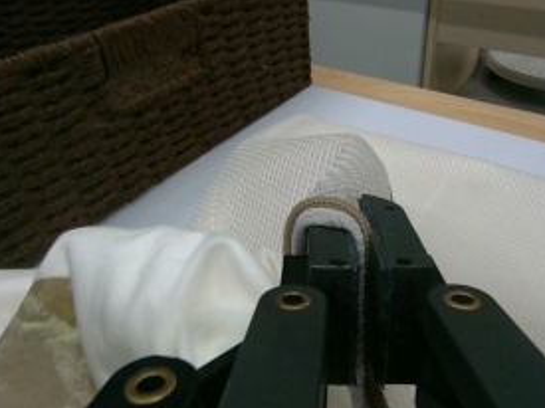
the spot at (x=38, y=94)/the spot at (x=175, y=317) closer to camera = The spot at (x=175, y=317).
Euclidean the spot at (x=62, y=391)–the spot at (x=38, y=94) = 6.6 inches.
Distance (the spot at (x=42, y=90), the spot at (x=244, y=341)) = 9.8 inches.
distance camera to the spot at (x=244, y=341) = 2.4 inches.
